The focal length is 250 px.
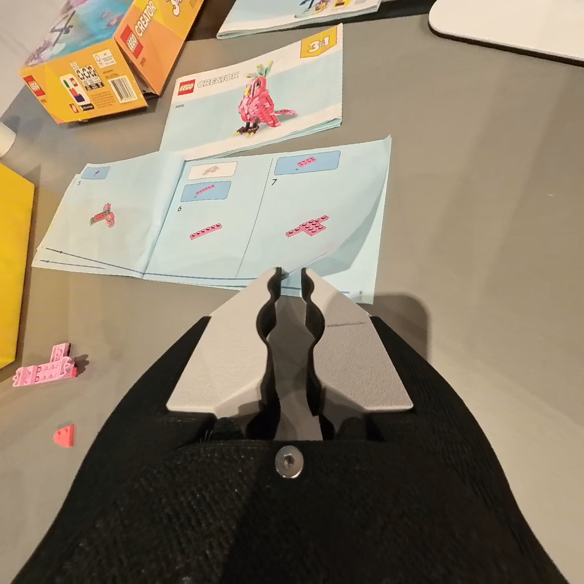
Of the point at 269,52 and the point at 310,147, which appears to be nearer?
the point at 310,147

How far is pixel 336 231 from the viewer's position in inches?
6.80

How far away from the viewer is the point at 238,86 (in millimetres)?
261

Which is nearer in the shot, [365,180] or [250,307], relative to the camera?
[250,307]

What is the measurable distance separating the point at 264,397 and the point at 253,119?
0.26 m

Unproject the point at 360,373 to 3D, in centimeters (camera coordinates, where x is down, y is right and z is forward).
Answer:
(2.4, 2.1, 7.3)

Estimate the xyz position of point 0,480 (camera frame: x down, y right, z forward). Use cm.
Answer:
(15.8, -24.5, 20.6)

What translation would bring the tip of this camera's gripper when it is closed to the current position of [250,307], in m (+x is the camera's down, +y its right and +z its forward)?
(0.020, -0.017, -0.052)

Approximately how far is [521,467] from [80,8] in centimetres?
61.3

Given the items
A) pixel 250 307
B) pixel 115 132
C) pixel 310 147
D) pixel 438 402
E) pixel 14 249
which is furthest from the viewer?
pixel 115 132

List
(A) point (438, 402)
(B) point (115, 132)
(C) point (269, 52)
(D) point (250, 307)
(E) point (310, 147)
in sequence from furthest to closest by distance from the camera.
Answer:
(B) point (115, 132), (C) point (269, 52), (E) point (310, 147), (D) point (250, 307), (A) point (438, 402)

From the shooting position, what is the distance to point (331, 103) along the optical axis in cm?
20.7

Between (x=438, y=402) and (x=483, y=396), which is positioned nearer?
(x=438, y=402)

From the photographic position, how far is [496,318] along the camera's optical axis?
12.7 centimetres

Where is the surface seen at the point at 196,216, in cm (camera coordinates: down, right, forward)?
(-6.8, -8.7, 22.2)

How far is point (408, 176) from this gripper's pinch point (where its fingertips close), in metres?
0.10

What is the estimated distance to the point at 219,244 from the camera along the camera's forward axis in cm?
20.4

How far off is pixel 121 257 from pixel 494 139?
0.31 metres

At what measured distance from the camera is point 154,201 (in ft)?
0.78

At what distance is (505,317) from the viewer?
0.415 feet

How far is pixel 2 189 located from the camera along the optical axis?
11.93 inches

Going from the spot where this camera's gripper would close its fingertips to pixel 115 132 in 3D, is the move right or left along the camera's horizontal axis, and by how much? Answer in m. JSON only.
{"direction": "left", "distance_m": 0.230}

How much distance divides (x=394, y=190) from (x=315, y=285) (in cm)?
10.4

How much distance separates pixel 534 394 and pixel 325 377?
11.3cm

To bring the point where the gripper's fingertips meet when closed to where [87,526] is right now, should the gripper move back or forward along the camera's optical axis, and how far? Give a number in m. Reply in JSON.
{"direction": "back", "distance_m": 0.109}

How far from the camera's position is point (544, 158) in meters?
0.14

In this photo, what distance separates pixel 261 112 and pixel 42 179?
0.35m
